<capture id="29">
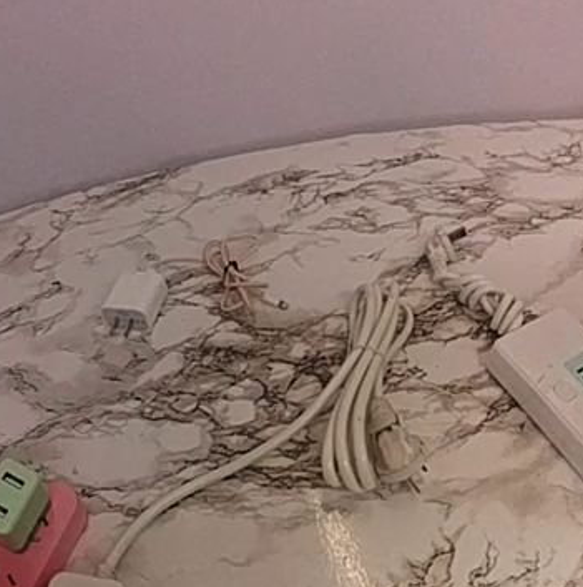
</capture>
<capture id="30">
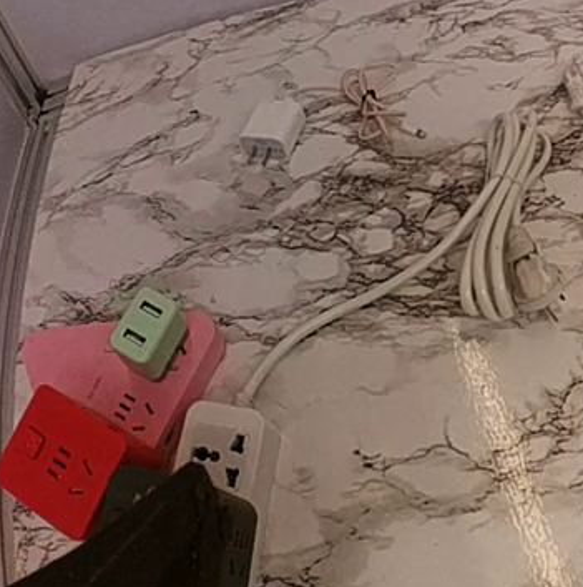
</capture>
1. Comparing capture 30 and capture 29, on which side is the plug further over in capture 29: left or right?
Left
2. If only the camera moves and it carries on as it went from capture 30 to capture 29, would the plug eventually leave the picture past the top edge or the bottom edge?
The bottom edge
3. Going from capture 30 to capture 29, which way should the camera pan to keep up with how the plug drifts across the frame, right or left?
Left
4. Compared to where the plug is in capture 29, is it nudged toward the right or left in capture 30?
Right
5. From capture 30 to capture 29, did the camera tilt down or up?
Up
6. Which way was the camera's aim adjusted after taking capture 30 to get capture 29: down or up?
Up
